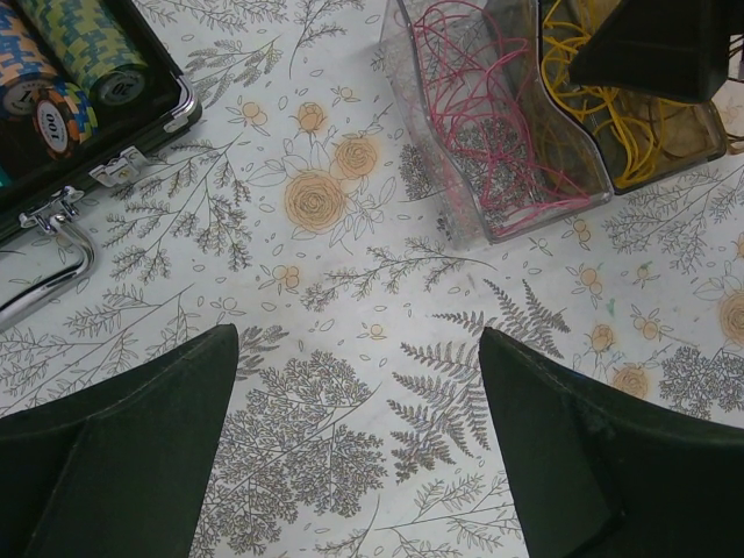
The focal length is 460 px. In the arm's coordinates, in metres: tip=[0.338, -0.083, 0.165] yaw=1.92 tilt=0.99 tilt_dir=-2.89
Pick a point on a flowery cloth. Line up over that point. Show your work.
Flowery cloth: pixel (285, 223)
Where the gripper would land: (327, 334)
Gap right in the image ~ -0.028 m
Gap up in the image ~ 0.070 m
Image right, in the arm's axes = (cos(yaw), sin(yaw)) = (cos(1.92), sin(1.92)) = (-0.342, 0.940)
Image up, in the arm's axes = (-sin(yaw), cos(yaw)) = (-0.940, -0.342)
Move = gap right * image right + gap up * image up = -0.028 * (-0.342, 0.940) + 0.070 * (-0.940, -0.342) = (-0.056, -0.050) m
Target = tip + move = (0.338, -0.083) + (-0.056, -0.050) = (0.282, -0.133) m
Length of the move = sqrt((-0.056)**2 + (-0.050)**2) = 0.075 m
Lined up already (within 0.02 m)? 0.075 >= 0.02, so no
